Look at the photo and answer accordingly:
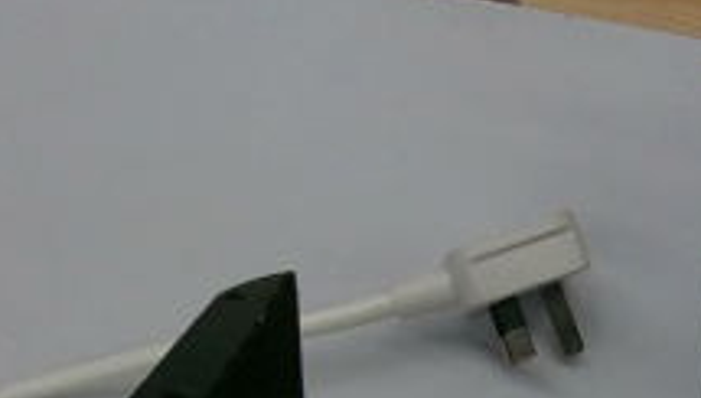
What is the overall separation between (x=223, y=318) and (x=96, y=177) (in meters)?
0.203

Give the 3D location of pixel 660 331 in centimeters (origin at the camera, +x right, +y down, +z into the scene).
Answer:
(8.8, 3.7, 18.9)

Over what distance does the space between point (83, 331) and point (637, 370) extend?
17.0cm

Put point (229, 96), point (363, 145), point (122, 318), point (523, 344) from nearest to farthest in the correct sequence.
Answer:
point (523, 344) → point (122, 318) → point (363, 145) → point (229, 96)

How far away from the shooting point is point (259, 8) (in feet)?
1.032

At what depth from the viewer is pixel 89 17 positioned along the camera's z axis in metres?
0.335

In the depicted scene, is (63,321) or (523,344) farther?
(63,321)

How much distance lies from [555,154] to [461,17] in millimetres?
79

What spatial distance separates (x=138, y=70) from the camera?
12.09 inches

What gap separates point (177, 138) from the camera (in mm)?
278

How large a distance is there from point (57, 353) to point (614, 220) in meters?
0.180

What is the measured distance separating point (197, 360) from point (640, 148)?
19.2cm

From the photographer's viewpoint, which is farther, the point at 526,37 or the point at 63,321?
the point at 526,37

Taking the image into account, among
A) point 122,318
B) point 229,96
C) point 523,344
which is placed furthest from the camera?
point 229,96

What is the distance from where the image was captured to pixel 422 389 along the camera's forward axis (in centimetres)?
19.5

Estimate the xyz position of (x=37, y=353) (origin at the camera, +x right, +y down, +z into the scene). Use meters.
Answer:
(-0.097, 0.049, 0.233)

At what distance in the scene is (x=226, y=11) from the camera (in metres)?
0.317

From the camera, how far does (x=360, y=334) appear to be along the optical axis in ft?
0.691

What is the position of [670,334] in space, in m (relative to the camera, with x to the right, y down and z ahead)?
(0.090, 0.038, 0.188)

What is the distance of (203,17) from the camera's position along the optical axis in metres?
0.318

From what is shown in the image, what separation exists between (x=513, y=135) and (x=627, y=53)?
56 millimetres

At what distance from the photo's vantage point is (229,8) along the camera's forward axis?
319 mm

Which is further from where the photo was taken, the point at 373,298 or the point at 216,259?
the point at 216,259
